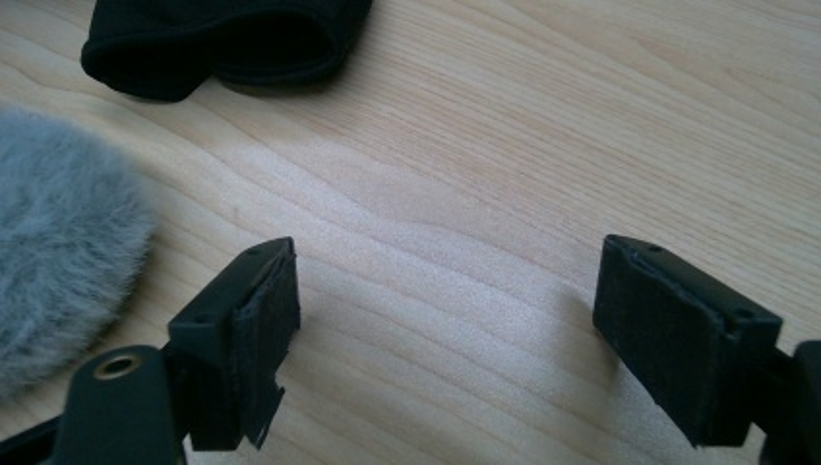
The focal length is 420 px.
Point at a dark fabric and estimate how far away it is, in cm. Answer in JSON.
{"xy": [163, 43], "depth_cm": 12.6}
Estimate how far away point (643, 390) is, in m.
0.100
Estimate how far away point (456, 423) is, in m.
0.096
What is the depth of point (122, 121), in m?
0.138
